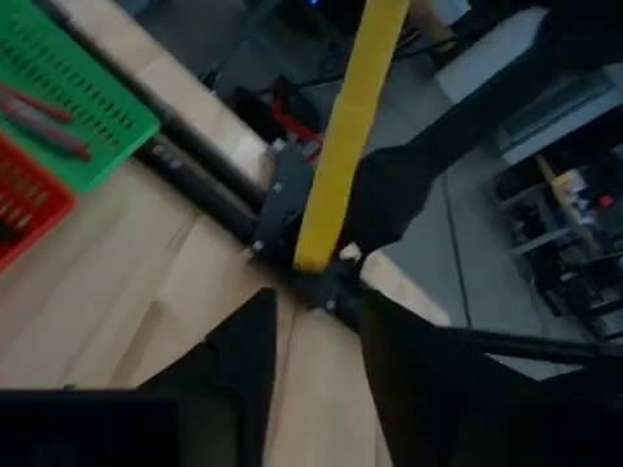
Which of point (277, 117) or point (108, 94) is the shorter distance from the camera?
Point (108, 94)
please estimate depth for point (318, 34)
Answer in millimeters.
Roughly 2537 millimeters
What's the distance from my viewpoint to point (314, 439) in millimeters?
Roughly 384 millimeters
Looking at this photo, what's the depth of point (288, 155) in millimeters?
Roughly 556 millimeters
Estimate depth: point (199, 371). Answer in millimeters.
Roughly 62 millimeters
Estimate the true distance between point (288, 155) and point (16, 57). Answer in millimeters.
Roughly 314 millimeters
